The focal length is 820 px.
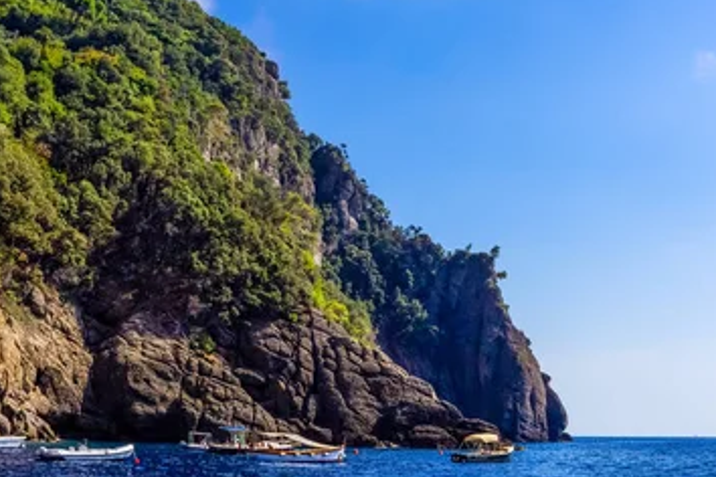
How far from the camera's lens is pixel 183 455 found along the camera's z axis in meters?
79.9

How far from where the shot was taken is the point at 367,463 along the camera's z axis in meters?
79.6

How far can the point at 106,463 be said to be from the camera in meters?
68.2

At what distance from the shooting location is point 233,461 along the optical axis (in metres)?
76.5

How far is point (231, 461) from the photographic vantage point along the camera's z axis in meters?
76.3

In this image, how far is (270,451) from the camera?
257ft

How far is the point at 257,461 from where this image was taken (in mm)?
78195

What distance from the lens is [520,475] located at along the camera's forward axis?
241ft
